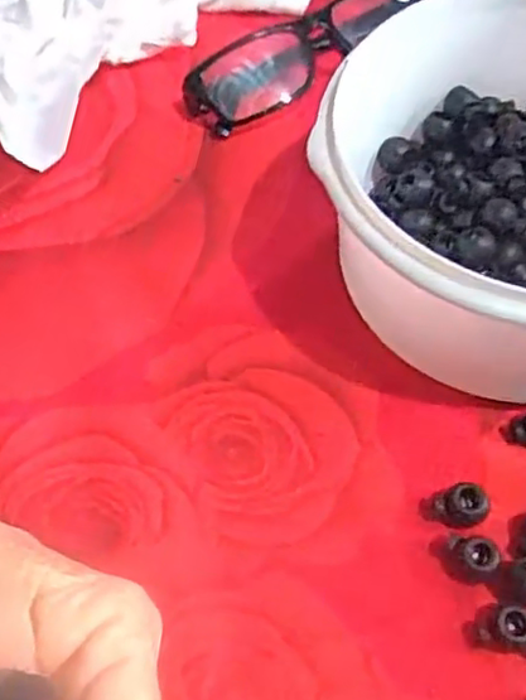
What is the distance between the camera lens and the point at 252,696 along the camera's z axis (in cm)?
23.9

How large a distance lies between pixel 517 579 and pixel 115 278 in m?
0.203

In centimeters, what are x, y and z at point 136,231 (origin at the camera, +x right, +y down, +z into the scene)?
(-5.6, -5.2, 35.4)

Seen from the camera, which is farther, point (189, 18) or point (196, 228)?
point (189, 18)

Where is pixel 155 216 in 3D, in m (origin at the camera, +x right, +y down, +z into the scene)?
(-0.048, -0.059, 0.358)

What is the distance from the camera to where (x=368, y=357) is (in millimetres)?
307

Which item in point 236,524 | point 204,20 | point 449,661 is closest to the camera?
point 449,661

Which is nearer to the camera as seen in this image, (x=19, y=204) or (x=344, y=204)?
(x=344, y=204)

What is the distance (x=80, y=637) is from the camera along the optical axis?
0.586ft

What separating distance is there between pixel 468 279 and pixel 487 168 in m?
0.118

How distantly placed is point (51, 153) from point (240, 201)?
0.300 feet

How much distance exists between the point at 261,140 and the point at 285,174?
2.5cm

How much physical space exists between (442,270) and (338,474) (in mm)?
89

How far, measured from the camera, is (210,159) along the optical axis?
375mm

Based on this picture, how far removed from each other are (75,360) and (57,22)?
19.0 cm

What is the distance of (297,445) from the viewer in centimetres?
29.1

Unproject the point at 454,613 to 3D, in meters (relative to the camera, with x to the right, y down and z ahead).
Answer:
(0.065, 0.089, 0.252)

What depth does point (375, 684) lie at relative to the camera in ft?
0.792

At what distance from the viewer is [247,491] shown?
0.281 m

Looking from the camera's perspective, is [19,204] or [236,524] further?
[19,204]

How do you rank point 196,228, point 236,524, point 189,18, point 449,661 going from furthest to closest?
point 189,18
point 196,228
point 236,524
point 449,661

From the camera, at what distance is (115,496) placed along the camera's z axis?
0.912 ft

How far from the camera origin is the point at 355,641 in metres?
0.249
